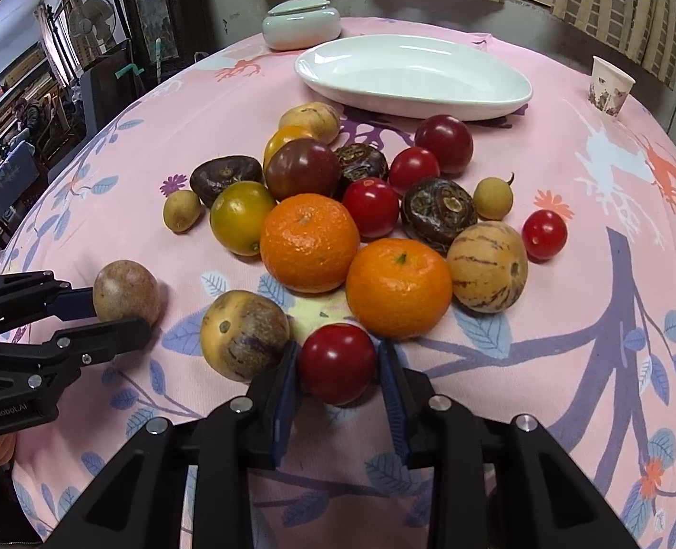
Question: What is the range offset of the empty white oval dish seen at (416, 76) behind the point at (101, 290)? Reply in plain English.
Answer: From the camera, the empty white oval dish seen at (416, 76) is more distant than the point at (101, 290) by 15.5 centimetres.

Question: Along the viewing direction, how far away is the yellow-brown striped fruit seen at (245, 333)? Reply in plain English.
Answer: The scene depth at the yellow-brown striped fruit seen at (245, 333) is 10.7 centimetres.

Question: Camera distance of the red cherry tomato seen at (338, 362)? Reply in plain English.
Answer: From the lens, the red cherry tomato seen at (338, 362) is about 10.0 centimetres away.

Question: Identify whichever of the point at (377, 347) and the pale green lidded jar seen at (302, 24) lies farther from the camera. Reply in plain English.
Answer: Ranking the point at (377, 347) and the pale green lidded jar seen at (302, 24) by depth, the farther comes out as the pale green lidded jar seen at (302, 24).

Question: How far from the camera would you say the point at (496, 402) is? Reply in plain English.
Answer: The camera's distance to the point at (496, 402) comes out to 10.8 centimetres.

